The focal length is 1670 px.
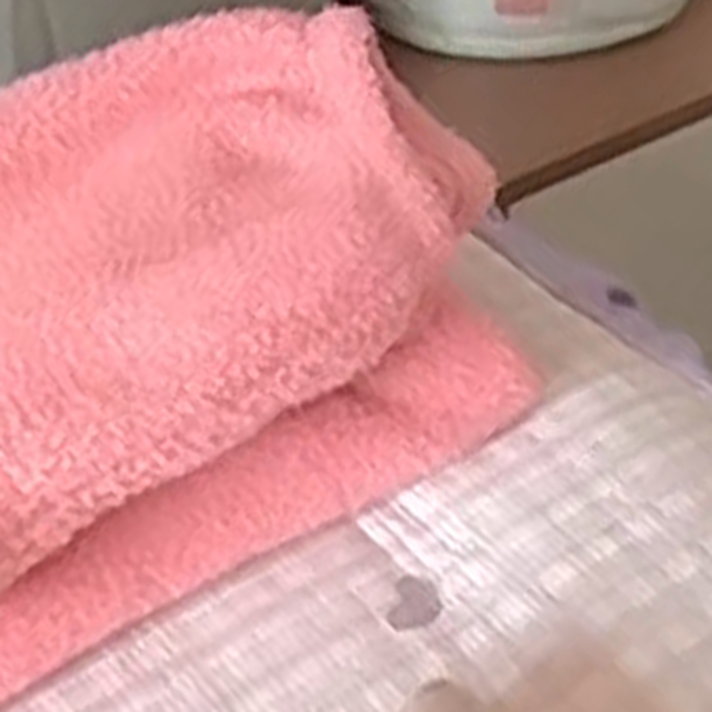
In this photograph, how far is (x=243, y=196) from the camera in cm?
64.0

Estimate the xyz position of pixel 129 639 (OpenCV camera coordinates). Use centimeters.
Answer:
(-8.4, 10.6, 64.5)

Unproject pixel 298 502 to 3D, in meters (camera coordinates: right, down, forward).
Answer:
(-0.022, 0.056, 0.653)

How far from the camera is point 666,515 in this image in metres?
0.665

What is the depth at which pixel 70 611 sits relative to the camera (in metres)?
0.614

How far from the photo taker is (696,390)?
73.3cm

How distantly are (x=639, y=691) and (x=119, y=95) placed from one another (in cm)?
30.5

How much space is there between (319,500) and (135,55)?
19.1 cm

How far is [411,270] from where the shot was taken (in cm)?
63.3

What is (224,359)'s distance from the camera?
59.1 centimetres

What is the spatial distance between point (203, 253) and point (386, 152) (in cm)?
8.8

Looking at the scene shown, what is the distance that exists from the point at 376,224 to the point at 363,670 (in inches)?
6.50

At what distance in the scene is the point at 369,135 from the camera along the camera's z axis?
2.163 ft

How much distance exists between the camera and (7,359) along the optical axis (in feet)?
1.944

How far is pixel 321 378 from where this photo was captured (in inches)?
23.94

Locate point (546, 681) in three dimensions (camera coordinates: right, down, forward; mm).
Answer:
(70, 118, 618)
